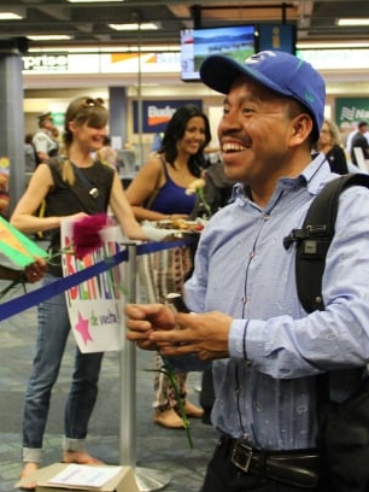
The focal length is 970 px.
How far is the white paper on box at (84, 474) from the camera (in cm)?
420.7
